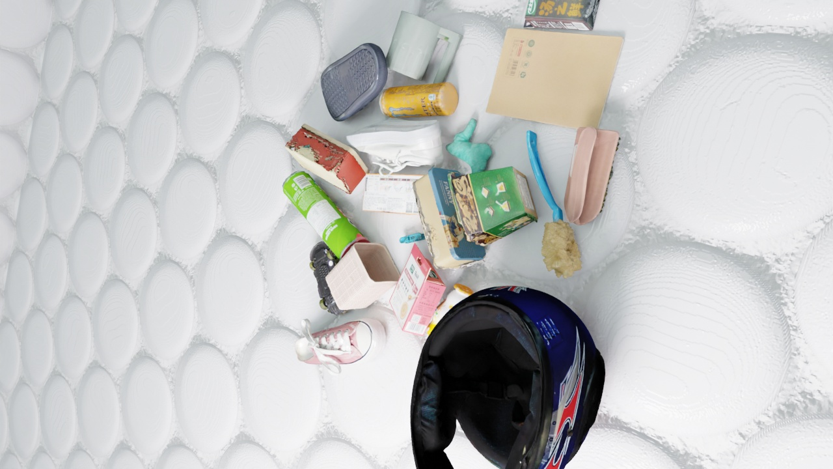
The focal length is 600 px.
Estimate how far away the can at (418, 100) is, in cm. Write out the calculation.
Opposite edges: (379, 104), (458, 97)
Physical span across the view ≈ 14.7 cm
Apparent span = √((458 - 379)² + (104 - 97)²) = 79 px
Distance = focal length · physical span / apparent span = 600 · 14.7 / 79 = 111.6 cm
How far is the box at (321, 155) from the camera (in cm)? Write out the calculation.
Opposite edges: (292, 136), (363, 178)
Physical span across the view ≈ 16.7 cm
Apparent span = √((363 - 292)² + (178 - 136)²) = 82 px
Distance = focal length · physical span / apparent span = 600 · 16.7 / 82 = 122.2 cm
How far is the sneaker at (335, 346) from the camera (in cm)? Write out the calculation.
Opposite edges: (295, 344), (385, 342)
Physical span across the view ≈ 18.0 cm
Apparent span = √((385 - 295)² + (344 - 342)²) = 90 px
Distance = focal length · physical span / apparent span = 600 · 18.0 / 90 = 120.0 cm
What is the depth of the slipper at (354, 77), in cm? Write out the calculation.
Opposite edges: (324, 100), (386, 60)
Physical span across the view ≈ 14.6 cm
Apparent span = √((386 - 324)² + (100 - 60)²) = 74 px
Distance = focal length · physical span / apparent span = 600 · 14.6 / 74 = 118.4 cm
